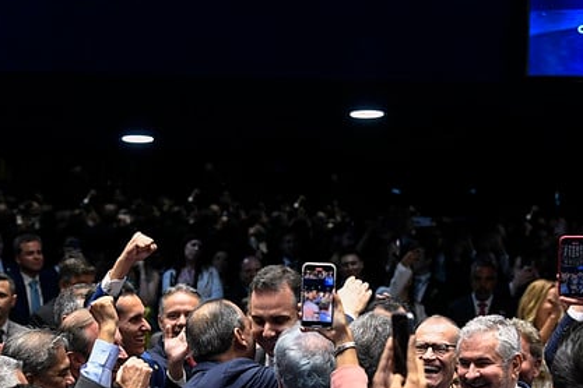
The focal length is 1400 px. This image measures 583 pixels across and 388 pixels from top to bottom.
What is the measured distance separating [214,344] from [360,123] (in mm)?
7976

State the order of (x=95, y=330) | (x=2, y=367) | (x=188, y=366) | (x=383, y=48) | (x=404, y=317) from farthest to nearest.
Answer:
(x=383, y=48) → (x=188, y=366) → (x=95, y=330) → (x=2, y=367) → (x=404, y=317)

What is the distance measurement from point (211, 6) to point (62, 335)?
576 centimetres

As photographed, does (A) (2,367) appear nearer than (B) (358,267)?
Yes

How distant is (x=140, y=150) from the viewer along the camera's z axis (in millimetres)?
16374

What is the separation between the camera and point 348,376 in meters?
3.68

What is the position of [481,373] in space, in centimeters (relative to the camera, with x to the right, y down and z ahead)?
(68, 65, 502)

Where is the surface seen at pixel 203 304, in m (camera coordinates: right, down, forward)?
(-0.36, 0.46, 5.73)

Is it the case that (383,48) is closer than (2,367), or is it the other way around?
(2,367)

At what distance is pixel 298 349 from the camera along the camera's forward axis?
4.66 metres

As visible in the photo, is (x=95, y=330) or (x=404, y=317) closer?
(x=404, y=317)

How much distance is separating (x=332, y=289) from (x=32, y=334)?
1.16 m

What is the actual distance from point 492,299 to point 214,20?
3130mm

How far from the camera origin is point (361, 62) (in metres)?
10.6

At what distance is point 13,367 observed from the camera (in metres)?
4.67

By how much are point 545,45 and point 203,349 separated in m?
5.63

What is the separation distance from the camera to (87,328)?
5794mm

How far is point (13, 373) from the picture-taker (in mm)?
4627

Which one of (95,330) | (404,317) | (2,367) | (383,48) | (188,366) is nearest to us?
(404,317)

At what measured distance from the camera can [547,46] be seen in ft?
34.1

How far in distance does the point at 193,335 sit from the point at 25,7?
220 inches

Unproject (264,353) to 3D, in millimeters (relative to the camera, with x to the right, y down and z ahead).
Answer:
(-127, 765, 6672)

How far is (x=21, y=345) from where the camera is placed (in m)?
5.08
